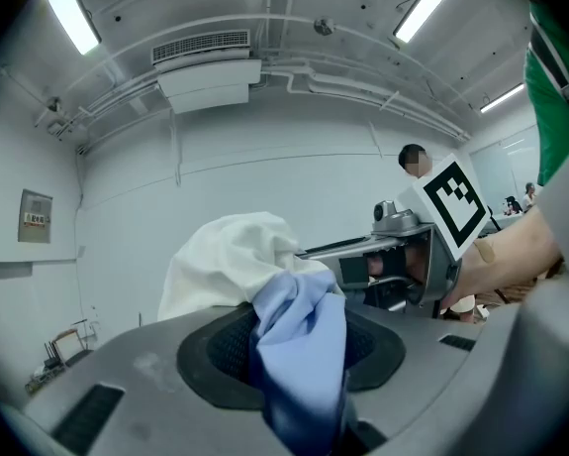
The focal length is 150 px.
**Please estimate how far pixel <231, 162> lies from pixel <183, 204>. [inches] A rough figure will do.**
~26 in

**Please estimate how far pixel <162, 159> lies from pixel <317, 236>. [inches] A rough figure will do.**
~77 in

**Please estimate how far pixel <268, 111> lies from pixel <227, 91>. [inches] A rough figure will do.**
~23 in

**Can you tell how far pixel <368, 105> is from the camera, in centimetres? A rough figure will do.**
Its depth is about 189 cm.

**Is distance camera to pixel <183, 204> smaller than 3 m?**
yes

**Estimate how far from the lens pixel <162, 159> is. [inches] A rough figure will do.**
I'd estimate 53 in.

